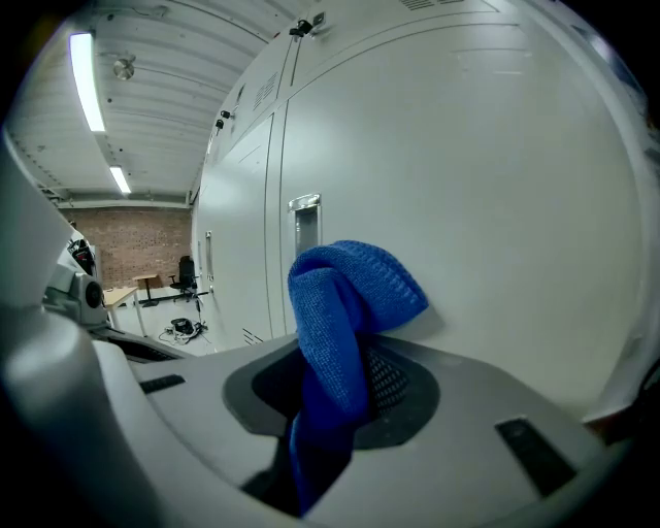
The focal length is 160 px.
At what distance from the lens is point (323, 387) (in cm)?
6.8

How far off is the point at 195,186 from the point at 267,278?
4.601m

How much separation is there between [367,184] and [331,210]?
3.3 cm

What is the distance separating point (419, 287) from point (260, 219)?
0.577ft

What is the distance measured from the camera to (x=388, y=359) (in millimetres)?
67

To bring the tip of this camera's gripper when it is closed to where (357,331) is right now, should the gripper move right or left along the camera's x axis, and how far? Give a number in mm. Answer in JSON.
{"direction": "right", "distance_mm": 24}

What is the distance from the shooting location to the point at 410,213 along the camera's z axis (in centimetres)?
8.1

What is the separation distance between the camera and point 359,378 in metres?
0.071

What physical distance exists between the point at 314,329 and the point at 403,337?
57 millimetres

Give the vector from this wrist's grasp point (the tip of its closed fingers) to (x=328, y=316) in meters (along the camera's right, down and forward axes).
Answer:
(0.005, -0.023, -0.028)

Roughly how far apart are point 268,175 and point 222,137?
39.5 cm

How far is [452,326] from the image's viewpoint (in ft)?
0.231

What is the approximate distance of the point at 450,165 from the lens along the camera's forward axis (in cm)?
6.5

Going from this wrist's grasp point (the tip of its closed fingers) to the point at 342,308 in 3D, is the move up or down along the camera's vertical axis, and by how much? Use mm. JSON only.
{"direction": "up", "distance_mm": 25}

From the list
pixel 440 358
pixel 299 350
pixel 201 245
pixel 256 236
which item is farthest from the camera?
pixel 201 245

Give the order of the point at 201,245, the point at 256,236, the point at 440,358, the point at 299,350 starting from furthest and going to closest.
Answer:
the point at 201,245
the point at 256,236
the point at 299,350
the point at 440,358

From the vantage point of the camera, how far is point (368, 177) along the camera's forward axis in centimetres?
9.4

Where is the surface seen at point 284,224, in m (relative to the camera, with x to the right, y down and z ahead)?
(-0.047, -0.034, 0.147)

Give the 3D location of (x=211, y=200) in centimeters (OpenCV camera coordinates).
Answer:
(-31.4, -15.3, 33.5)

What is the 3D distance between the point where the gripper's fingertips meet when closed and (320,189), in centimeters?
11.0

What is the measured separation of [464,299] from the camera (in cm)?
6.7

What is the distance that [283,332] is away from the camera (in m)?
0.161

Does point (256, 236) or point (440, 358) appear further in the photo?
point (256, 236)

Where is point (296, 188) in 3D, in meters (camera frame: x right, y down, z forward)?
(-0.033, -0.065, 0.135)

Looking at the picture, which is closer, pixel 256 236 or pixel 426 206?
pixel 426 206

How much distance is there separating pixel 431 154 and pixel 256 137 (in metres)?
0.239

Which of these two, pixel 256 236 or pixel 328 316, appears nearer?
pixel 328 316
